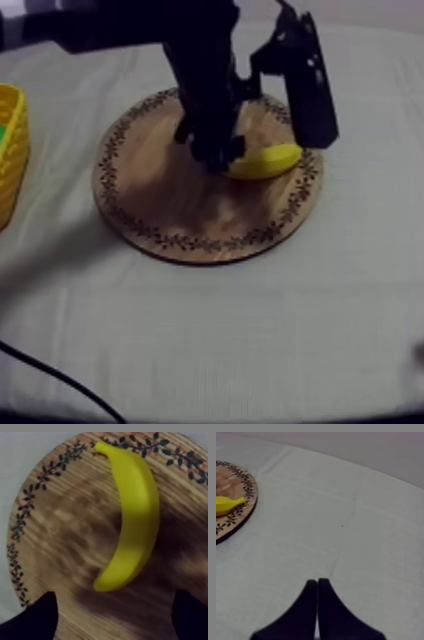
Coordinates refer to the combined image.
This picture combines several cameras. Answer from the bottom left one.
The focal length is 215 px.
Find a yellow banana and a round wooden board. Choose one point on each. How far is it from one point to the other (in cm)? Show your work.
Yellow banana: at (132, 515), depth ≈ 19.6 cm
Round wooden board: at (63, 542), depth ≈ 26.3 cm
Gap in the image plane ≈ 8.3 cm
Depth gap = 26.3 − 19.6 = 6.7 cm
Total distance = √(gap in the image plane² + depth gap²) = √(8.3² + 6.7²) = 10.7 cm
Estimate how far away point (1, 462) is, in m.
0.29
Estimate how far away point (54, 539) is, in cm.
26.5
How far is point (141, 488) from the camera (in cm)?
18.8
